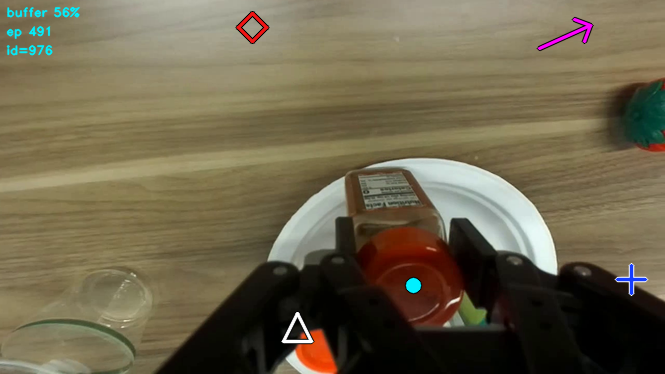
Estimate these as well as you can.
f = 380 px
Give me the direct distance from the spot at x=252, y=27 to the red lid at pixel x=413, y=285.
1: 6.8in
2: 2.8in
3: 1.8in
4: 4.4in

1

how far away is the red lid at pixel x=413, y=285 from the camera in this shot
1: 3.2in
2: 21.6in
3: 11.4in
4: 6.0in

4

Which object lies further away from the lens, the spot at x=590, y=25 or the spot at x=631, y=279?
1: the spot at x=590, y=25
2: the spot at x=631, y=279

2

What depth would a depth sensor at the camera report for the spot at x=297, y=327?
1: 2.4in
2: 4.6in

2

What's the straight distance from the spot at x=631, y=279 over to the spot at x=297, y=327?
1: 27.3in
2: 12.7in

2

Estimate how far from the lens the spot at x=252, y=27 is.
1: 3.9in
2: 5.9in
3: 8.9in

3

